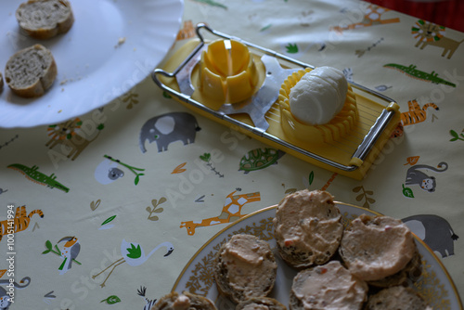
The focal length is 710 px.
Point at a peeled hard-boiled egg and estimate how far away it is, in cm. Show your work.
Location: (318, 96)
Opposite edges: (295, 118), (342, 72)
Size in pixels = sqrt((342 - 295)**2 + (118 - 72)**2) = 66 px
Real size ~ 5.0 cm
Distance from the camera = focal length * real size / size in pixels = 710 * 5.0 / 66 = 53.8 cm
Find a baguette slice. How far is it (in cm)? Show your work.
Location: (377, 247)
Opposite edges: (339, 251), (414, 242)
Size in pixels = sqrt((414 - 339)**2 + (251 - 242)**2) = 76 px
Real size ~ 5.1 cm
Distance from the camera = focal length * real size / size in pixels = 710 * 5.1 / 76 = 47.6 cm
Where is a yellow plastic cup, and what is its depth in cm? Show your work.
Location: (227, 71)
Opposite edges: (220, 40), (234, 102)
Size in pixels = sqrt((234 - 220)**2 + (102 - 40)**2) = 64 px
Real size ~ 5.3 cm
Distance from the camera = focal length * real size / size in pixels = 710 * 5.3 / 64 = 58.8 cm
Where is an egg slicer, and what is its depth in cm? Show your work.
Location: (263, 102)
Opposite edges: (168, 59), (383, 145)
Size in pixels = sqrt((383 - 168)**2 + (145 - 59)**2) = 232 px
Real size ~ 19.0 cm
Distance from the camera = focal length * real size / size in pixels = 710 * 19.0 / 232 = 58.1 cm
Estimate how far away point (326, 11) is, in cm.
65.3
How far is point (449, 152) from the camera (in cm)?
54.2
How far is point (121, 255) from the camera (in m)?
0.530
